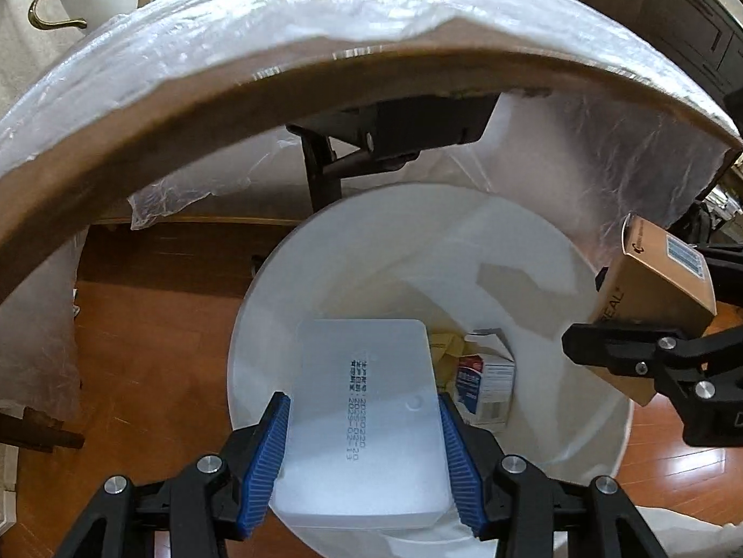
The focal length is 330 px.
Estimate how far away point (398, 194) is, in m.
0.229
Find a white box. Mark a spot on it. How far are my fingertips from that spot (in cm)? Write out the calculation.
Where the fingertips would meet: pixel (359, 409), depth ≈ 13.1 cm
White box: pixel (363, 448), depth ≈ 9.8 cm
Ahead = object depth - fingertip depth = 9.8 - 13.1 = -3.3 cm
Right of the fingertips ≈ 0.2 cm
Down from the fingertips ≈ 0.4 cm
Straight-line distance = √(ahead² + right² + down²) = √((-3.3)² + 0.2² + 0.4²) = 3.3 cm
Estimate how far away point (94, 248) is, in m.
1.094
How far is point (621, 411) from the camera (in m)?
0.179
